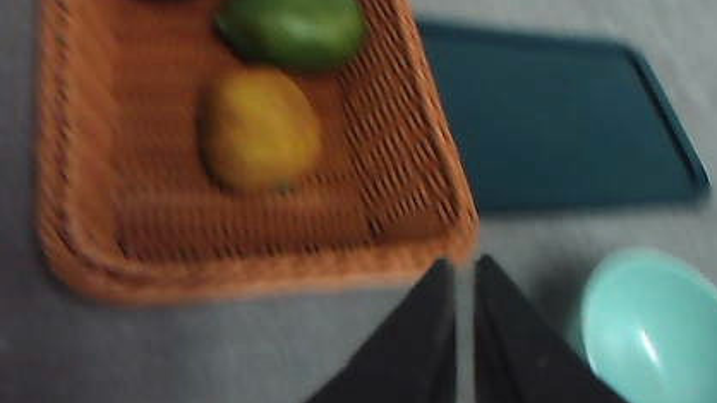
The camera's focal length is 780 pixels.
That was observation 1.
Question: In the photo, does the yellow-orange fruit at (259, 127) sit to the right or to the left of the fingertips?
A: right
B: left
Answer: B

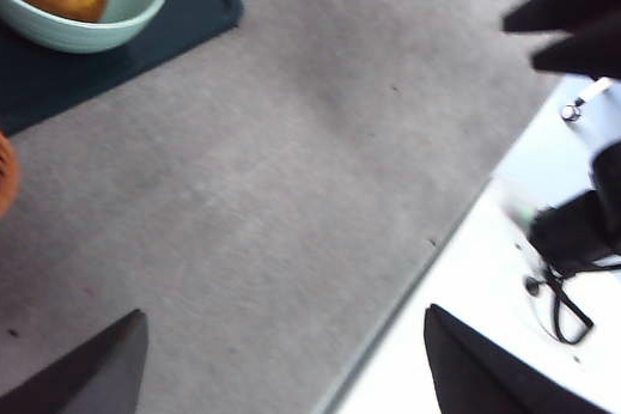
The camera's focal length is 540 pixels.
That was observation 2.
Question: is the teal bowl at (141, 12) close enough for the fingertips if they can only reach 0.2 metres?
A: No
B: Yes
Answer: A

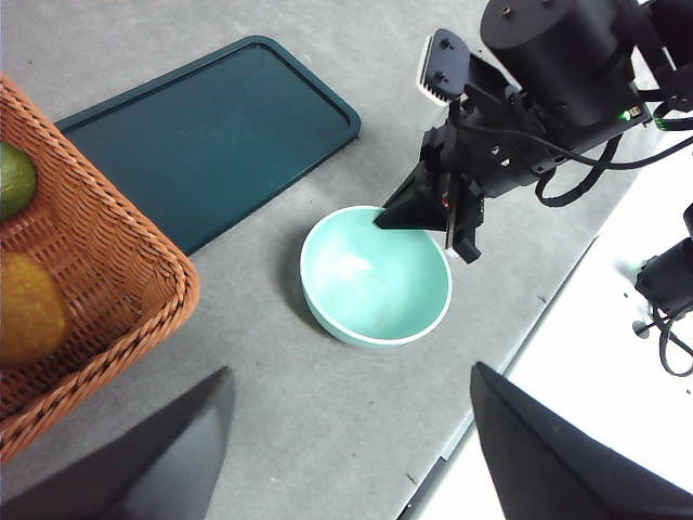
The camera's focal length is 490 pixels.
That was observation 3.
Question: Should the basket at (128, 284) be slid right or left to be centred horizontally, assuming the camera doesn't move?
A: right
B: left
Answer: A

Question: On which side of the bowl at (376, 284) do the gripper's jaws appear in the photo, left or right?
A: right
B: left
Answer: B

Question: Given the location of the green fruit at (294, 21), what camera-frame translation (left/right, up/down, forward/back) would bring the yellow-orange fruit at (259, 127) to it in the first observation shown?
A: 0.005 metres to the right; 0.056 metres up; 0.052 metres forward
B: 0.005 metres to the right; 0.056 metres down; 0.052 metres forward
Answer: A

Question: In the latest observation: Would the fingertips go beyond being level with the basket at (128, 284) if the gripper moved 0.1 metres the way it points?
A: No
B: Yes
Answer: A

